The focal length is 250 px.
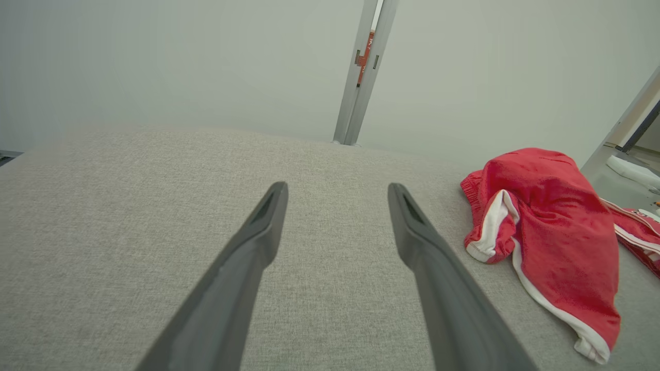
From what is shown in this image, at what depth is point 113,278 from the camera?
0.18 meters

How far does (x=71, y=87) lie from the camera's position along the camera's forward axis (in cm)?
61.7

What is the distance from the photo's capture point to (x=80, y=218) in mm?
217

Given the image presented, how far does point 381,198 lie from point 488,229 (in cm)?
12.2

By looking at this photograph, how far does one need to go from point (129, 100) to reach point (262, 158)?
0.56 metres

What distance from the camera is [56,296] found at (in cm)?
16.2

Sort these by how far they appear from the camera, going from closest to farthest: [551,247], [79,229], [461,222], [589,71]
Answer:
[79,229] → [551,247] → [461,222] → [589,71]

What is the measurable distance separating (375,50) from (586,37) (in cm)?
63.2

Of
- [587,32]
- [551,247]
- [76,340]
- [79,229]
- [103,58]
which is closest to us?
[76,340]

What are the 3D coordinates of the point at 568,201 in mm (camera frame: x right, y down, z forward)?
(243, 24, 247)

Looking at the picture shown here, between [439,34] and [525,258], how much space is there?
24.21 inches

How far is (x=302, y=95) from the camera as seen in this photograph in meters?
0.70

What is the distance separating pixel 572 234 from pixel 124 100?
916 millimetres

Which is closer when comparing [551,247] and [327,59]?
[551,247]

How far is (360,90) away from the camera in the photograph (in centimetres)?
71.6

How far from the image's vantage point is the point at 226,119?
713 millimetres

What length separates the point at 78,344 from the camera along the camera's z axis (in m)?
0.14

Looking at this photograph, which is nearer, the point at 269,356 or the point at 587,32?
the point at 269,356

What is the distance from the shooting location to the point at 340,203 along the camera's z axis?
299mm

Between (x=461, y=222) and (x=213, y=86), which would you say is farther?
(x=213, y=86)

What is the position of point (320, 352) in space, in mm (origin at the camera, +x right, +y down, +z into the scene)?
(-6, 121, 171)

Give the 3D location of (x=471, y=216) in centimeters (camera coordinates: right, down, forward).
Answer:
(19.2, 5.2, 33.8)

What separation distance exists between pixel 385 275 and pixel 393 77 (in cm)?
61.4
